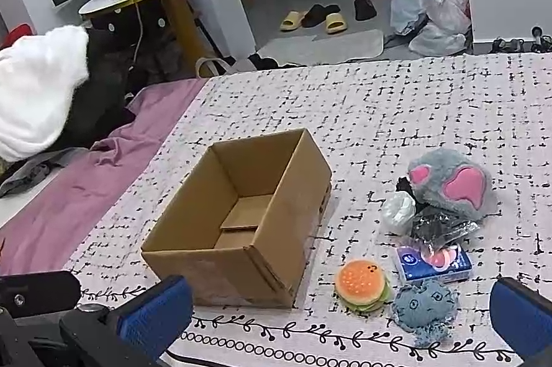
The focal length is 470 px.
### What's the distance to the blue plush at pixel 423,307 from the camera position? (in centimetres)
I'd say 42.0 cm.

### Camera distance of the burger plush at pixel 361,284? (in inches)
The camera is 17.3 in from the burger plush at pixel 361,284.

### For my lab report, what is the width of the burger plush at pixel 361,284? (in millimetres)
I'd say 50 mm.

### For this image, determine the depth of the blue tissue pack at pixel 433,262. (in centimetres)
Close to 45.6 cm.

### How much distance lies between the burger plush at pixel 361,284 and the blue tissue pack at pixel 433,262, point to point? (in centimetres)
I get 7.8 cm.

